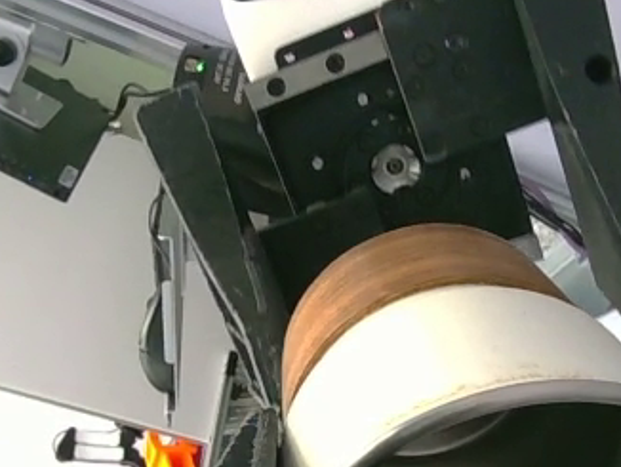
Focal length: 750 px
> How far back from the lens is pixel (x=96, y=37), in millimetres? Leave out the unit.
666
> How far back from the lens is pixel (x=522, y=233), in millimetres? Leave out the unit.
254
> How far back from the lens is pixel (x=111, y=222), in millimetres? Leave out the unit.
2339
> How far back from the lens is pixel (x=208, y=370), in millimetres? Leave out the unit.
2234
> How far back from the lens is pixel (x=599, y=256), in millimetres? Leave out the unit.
202
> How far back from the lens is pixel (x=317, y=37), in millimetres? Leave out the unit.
243
